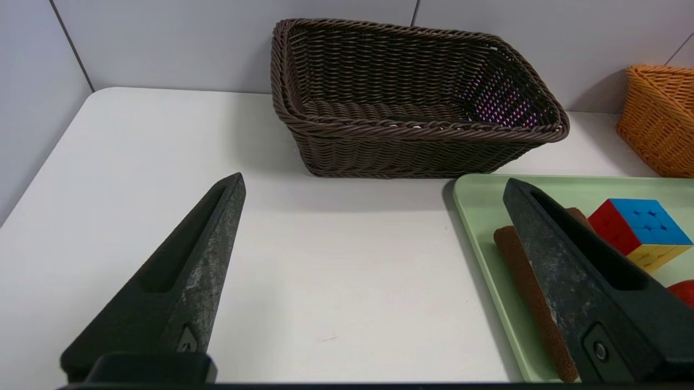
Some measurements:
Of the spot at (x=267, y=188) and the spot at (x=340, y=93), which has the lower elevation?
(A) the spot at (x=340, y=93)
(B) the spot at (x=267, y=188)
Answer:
(B) the spot at (x=267, y=188)
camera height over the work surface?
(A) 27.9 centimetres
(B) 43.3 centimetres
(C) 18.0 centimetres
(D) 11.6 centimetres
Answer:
(A) 27.9 centimetres
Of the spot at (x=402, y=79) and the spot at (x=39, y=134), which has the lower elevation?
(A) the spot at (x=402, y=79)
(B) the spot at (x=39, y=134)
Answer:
(B) the spot at (x=39, y=134)
